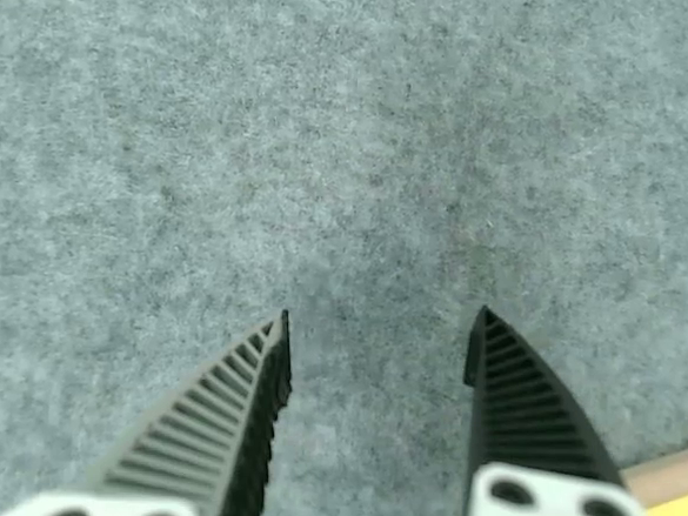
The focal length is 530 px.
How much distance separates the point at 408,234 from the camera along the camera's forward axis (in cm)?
16.4

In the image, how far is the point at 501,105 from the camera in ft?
0.572

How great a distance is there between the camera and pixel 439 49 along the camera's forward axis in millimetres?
173

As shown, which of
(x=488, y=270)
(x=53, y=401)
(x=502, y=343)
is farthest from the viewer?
(x=488, y=270)

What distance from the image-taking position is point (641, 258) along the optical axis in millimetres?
176

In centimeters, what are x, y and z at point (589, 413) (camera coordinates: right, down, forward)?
(7.6, 4.8, 16.8)

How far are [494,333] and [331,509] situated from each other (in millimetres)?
73

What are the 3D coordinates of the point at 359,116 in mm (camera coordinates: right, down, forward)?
(5, -44, 166)

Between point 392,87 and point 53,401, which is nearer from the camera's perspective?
point 53,401

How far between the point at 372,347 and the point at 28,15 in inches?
5.46

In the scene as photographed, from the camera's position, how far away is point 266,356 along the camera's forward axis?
0.359 ft

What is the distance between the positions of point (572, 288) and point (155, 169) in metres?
0.132

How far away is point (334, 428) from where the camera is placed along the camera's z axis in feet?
0.501

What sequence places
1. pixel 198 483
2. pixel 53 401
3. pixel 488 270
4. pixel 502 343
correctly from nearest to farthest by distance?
pixel 198 483 < pixel 502 343 < pixel 53 401 < pixel 488 270

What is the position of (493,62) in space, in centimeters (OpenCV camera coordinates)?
(4.9, -6.4, 17.6)

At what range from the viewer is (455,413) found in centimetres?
15.9

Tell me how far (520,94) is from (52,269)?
0.151 meters

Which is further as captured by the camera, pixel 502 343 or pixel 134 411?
pixel 134 411

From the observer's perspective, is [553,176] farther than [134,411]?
Yes

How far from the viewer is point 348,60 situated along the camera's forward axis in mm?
168

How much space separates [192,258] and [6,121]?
0.211ft

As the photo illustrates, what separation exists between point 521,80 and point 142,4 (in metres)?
0.121

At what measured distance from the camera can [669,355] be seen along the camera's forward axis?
0.173 m
